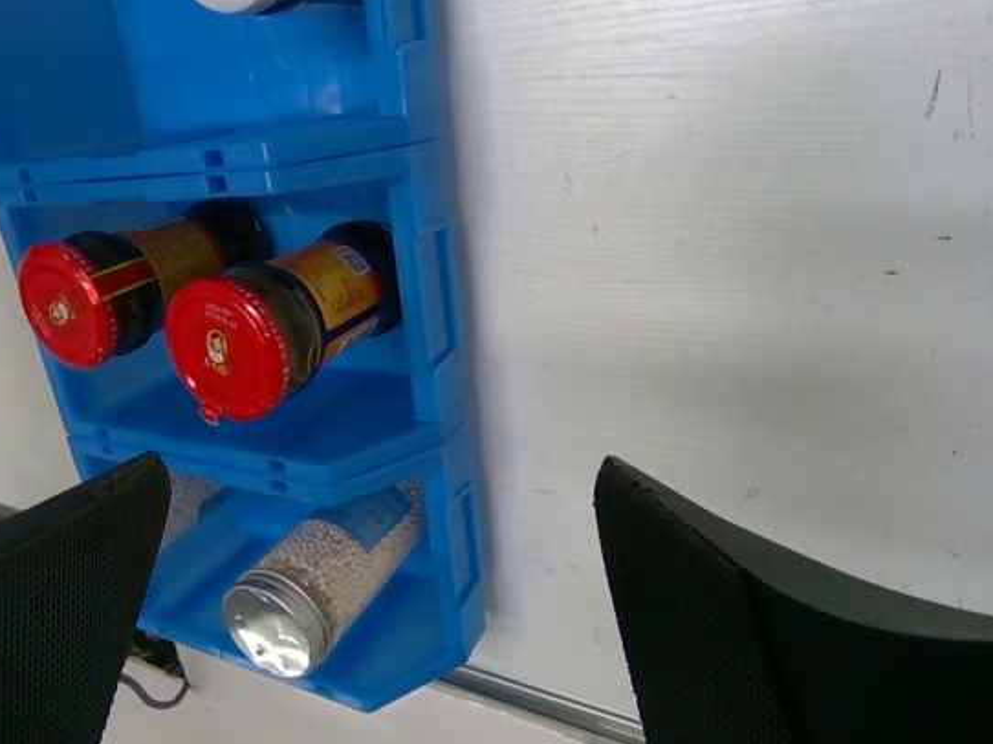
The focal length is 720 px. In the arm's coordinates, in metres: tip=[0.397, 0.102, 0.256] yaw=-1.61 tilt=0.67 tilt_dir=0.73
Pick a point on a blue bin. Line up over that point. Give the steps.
Blue bin: at (94, 74)
Spot straight below the gripper: (647, 241)
Offset right in the picture ≈ -0.328 m
Offset up in the picture ≈ 0.071 m
Picture right, in the arm's axes = (cos(yaw), sin(yaw)) = (cos(-1.61), sin(-1.61)) = (-0.039, -0.999)
Picture up, in the arm's axes = (-sin(yaw), cos(yaw)) = (0.999, -0.039)
Move = offset right · picture right + offset up · picture up = -0.328 · (-0.039, -0.999) + 0.071 · (0.999, -0.039) = (0.084, 0.325) m
Goal = tip + move = (0.397, 0.102) + (0.084, 0.325) = (0.481, 0.427) m
Length of the move = √(0.084² + 0.325²) = 0.336 m
Lined up before moving (within 0.02 m)? 0.336 ≥ 0.02, so no
